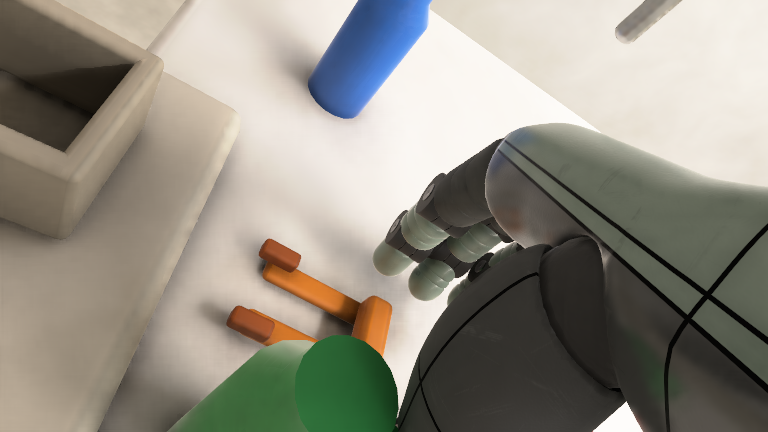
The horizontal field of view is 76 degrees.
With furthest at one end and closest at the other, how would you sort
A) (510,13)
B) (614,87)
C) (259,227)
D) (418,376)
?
(614,87)
(510,13)
(259,227)
(418,376)

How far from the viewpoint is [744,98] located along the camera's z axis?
2.652 metres

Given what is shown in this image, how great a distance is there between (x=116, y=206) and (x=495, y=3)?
8.363 feet

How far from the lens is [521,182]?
0.123 m

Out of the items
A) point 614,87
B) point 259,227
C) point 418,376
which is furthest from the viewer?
point 614,87

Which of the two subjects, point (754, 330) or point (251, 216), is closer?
point (754, 330)

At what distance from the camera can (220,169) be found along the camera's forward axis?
21.9 centimetres

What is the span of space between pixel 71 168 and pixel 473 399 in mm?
121

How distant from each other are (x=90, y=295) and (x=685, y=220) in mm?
163

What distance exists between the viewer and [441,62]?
43.1 cm

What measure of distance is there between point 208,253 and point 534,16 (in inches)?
101.48

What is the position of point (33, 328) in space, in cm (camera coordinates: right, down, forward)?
(-10.2, 3.3, 14.4)

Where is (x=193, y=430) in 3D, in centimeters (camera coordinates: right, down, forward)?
(-5.1, 5.7, 13.2)

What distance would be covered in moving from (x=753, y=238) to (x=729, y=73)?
3123 mm

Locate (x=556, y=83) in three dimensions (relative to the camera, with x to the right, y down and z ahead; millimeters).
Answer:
(946, -726, 2708)

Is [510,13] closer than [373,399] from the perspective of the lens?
No

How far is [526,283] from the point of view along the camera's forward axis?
3.59 inches

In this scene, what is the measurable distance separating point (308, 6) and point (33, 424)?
31.1 centimetres

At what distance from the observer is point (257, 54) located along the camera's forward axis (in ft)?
0.987

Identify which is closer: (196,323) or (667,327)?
(667,327)

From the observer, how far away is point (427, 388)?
0.333 feet

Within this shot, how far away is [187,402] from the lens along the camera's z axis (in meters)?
0.180

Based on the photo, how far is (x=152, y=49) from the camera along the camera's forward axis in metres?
0.259
